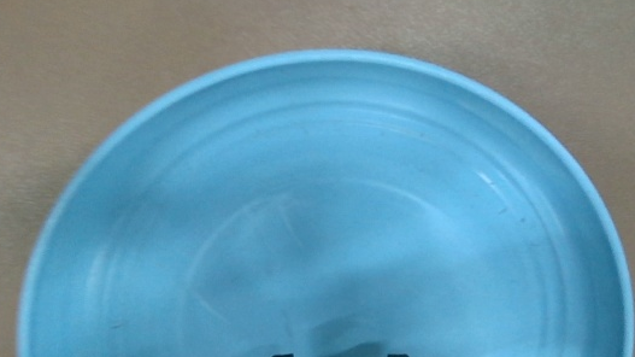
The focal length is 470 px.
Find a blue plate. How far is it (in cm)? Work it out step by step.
Location: (116, 221)
Endpoints: (28, 261), (625, 257)
Span in the image = √((625 - 28)² + (261 - 257)²) = 597 px
Actual span ≈ 18.2 cm
Distance = focal length · actual span / span in the image = 470 · 18.2 / 597 = 14.3 cm
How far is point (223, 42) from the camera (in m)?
0.15
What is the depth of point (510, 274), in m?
0.17
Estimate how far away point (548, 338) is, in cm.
17.2
